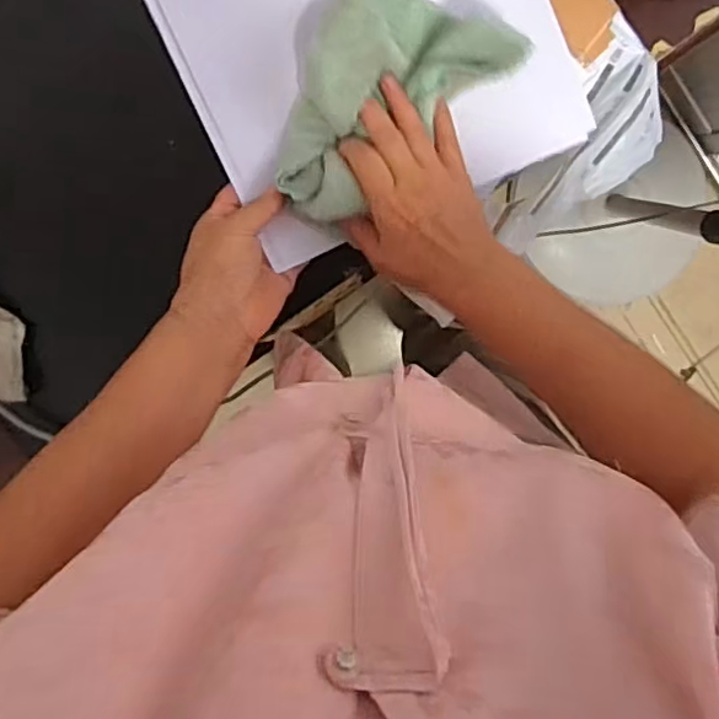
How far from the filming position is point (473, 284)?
46.9 centimetres

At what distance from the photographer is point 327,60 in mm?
448

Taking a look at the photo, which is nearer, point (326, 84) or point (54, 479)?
point (54, 479)

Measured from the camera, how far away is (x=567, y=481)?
0.28 m

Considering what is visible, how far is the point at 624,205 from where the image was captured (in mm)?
1218

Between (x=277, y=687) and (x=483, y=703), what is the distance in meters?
0.06

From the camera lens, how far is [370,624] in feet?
0.84

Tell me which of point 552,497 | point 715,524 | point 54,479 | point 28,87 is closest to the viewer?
point 552,497

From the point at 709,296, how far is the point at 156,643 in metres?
1.32

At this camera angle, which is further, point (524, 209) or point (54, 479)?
point (524, 209)

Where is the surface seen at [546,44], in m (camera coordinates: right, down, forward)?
(0.139, -0.234, 0.494)

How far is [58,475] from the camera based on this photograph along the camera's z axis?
1.332ft

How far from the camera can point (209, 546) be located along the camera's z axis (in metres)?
0.28

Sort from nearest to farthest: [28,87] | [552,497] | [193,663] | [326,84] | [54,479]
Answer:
1. [193,663]
2. [552,497]
3. [54,479]
4. [326,84]
5. [28,87]

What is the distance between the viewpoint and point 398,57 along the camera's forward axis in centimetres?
46.7

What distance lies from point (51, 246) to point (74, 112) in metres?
0.10

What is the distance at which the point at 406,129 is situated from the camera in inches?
18.80

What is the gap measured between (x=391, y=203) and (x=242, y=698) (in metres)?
0.32

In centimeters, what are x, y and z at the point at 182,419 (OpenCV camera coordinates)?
(-9.9, 3.1, 43.8)

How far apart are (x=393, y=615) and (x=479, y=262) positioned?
0.26m

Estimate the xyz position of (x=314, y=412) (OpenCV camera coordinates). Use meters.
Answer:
(-0.018, 0.021, 0.330)

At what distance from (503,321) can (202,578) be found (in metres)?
0.27

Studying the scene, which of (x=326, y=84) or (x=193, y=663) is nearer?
(x=193, y=663)
